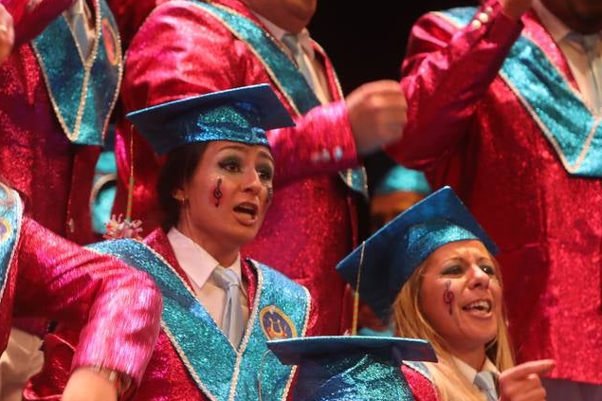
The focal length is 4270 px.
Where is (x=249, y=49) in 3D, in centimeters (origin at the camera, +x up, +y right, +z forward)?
(37, -12, 1040)

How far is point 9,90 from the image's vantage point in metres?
9.88

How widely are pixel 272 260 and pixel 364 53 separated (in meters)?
4.83

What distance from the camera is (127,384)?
821 cm

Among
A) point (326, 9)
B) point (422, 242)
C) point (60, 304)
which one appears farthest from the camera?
point (326, 9)

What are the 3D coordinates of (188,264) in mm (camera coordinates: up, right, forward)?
(-138, -244, 9266)

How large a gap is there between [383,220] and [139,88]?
4.31 metres

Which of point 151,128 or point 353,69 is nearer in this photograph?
point 151,128

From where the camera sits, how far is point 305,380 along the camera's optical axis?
837 centimetres

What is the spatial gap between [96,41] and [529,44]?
1302 millimetres

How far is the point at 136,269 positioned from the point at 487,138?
7.21 ft

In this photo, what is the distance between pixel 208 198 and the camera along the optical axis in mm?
9278

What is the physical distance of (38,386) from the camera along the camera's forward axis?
8.79 m

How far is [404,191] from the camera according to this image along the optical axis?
591 inches

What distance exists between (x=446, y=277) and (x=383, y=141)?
1.32 ft

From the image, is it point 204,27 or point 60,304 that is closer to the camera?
point 60,304

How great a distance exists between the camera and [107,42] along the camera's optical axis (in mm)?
10370

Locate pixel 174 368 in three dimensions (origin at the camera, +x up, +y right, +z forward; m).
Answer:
(-0.35, -0.26, 8.86)

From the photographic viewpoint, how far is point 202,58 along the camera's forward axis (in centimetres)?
1010

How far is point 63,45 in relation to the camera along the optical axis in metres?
10.1

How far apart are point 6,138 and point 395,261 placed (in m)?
0.96

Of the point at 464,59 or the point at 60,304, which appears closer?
the point at 60,304

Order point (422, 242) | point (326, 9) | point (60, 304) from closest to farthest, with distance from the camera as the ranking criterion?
point (60, 304)
point (422, 242)
point (326, 9)
